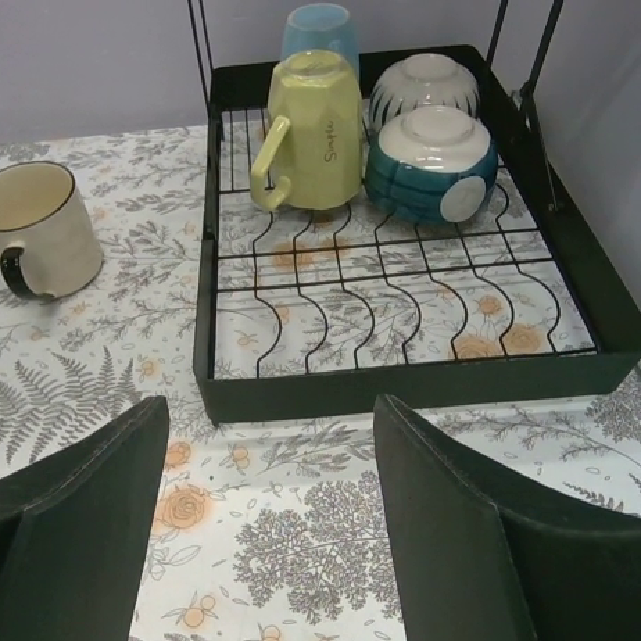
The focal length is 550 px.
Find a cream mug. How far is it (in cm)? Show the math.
Position in the image: (39, 229)
Edges: (8, 166), (59, 297)
Size in the image = sqrt((59 - 8)^2 + (297 - 166)^2) = 141 px
Actual size: about 11.8 cm
Distance = focal length * actual size / size in the image = 550 * 11.8 / 141 = 46.0 cm
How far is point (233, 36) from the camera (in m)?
0.579
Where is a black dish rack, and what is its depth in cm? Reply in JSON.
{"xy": [412, 376], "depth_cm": 33.6}
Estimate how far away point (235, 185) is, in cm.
54.3
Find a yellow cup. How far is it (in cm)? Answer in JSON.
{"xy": [318, 132], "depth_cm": 43.4}
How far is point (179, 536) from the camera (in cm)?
34.8
